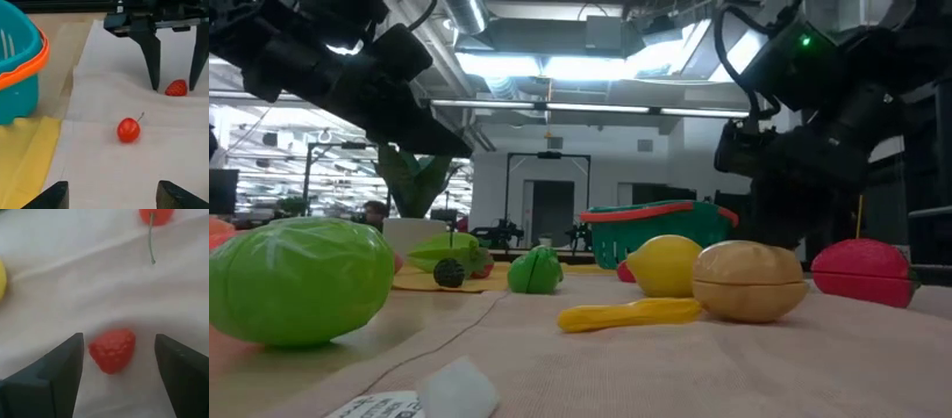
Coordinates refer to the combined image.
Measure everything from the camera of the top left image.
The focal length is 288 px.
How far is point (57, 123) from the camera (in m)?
0.339
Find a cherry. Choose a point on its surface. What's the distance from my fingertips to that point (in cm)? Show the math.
Where the fingertips would meet: pixel (115, 194), depth ≈ 11.0 cm
Cherry: pixel (129, 129), depth ≈ 30.1 cm
Ahead = object depth - fingertip depth = 30.1 - 11.0 = 19.1 cm
Right of the fingertips ≈ 3.3 cm
Down from the fingertips ≈ -3.5 cm
Total distance = sqrt(ahead^2 + right^2 + down^2) = sqrt(19.1^2 + 3.3^2 + (-3.5)^2) = 19.7 cm
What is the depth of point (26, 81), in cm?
30.8
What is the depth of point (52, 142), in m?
0.317
